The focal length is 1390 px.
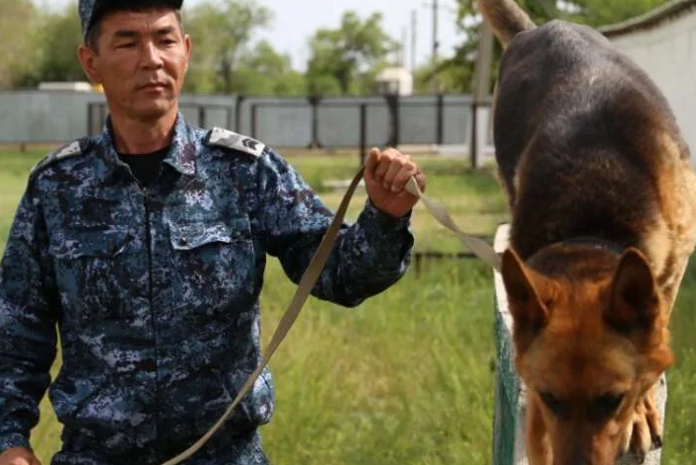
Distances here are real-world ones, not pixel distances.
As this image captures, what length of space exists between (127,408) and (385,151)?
0.82 metres

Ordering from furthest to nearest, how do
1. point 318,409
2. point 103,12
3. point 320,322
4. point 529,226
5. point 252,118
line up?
point 252,118
point 320,322
point 318,409
point 529,226
point 103,12

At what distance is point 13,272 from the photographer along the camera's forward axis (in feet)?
10.4

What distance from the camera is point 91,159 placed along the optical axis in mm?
3191

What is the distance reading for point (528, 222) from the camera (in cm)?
409

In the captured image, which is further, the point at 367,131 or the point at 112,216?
the point at 367,131

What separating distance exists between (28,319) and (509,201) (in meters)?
2.64

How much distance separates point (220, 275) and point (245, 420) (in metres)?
0.33

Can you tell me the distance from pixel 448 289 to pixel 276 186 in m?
6.47

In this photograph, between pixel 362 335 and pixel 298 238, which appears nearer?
pixel 298 238

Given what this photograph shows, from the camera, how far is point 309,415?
19.1 ft

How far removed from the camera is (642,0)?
107 ft

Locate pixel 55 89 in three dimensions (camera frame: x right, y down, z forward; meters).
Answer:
(-8.55, -4.19, 41.15)

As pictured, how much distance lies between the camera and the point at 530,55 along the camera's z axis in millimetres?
5465

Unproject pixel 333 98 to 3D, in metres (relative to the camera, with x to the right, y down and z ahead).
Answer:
(-0.40, -3.79, 39.30)

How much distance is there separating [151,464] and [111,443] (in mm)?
103

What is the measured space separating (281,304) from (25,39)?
2200 inches

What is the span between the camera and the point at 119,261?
3114 millimetres

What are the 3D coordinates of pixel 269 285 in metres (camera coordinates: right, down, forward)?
(-0.59, 0.40, 10.61)

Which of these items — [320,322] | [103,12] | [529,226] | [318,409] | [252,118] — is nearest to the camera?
[103,12]

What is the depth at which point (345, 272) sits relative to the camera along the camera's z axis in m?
3.13

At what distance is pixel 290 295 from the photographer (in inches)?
397

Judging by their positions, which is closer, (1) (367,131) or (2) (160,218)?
(2) (160,218)
